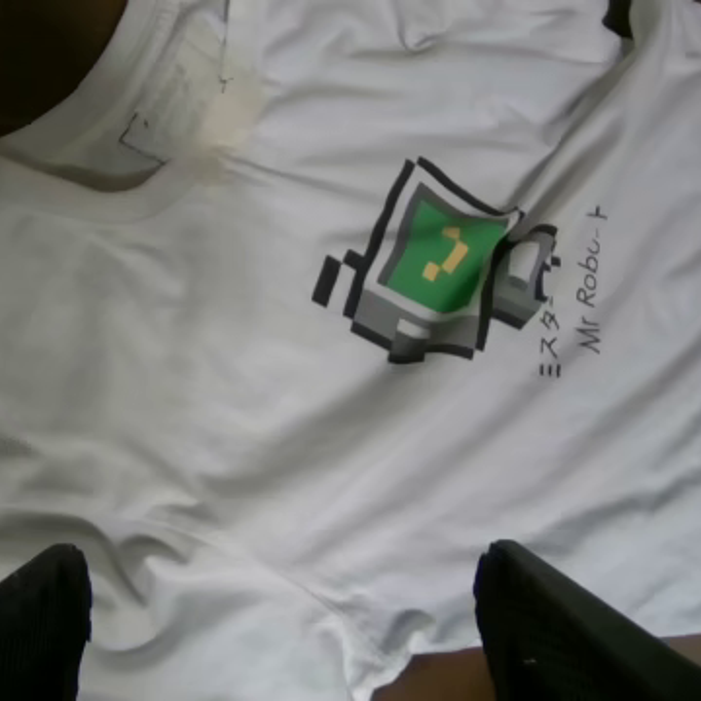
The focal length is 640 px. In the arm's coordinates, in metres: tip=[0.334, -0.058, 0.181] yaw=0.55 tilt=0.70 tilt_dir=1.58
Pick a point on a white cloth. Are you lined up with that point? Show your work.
White cloth: at (184, 425)
Going straight down, the gripper lands at: (102, 480)
Gap right in the image: about 0.035 m
Gap up in the image: about 0.023 m
Image right, in the arm's axes = (cos(yaw), sin(yaw)) = (cos(0.55), sin(0.55)) = (0.853, 0.523)
Image up, in the arm's axes = (-sin(yaw), cos(yaw)) = (-0.523, 0.853)
Move = gap right * image right + gap up * image up = 0.035 * (0.853, 0.523) + 0.023 * (-0.523, 0.853) = (0.018, 0.038) m
New position = tip + move = (0.334, -0.058) + (0.018, 0.038) = (0.352, -0.020) m
Length of the move = sqrt(0.018^2 + 0.038^2) = 0.042 m
Lined up (within 0.02 m)? 0.042 >= 0.02, so no
